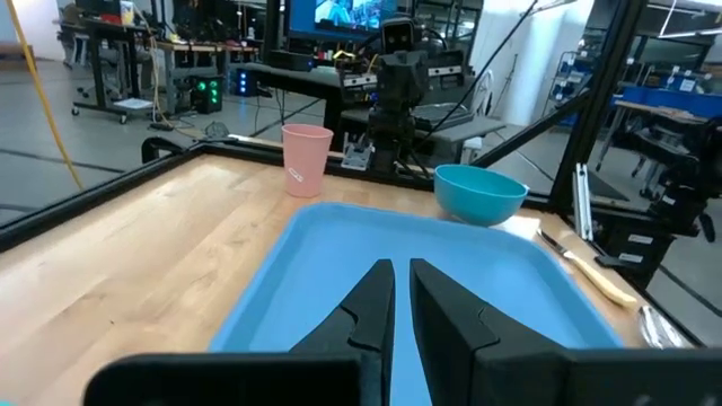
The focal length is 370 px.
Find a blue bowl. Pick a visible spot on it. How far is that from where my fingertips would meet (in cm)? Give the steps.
Where the fingertips would meet: at (398, 271), depth ≈ 11.0 cm
Blue bowl: at (480, 195), depth ≈ 53.9 cm
Forward = object depth - fingertip depth = 53.9 - 11.0 = 42.9 cm
Right of the fingertips ≈ 16.1 cm
Down from the fingertips ≈ -3.6 cm
Distance = sqrt(forward^2 + right^2 + down^2) = sqrt(42.9^2 + 16.1^2 + (-3.6)^2) = 46.0 cm
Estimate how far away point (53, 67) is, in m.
5.11
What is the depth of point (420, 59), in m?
0.52
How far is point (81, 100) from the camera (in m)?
4.38
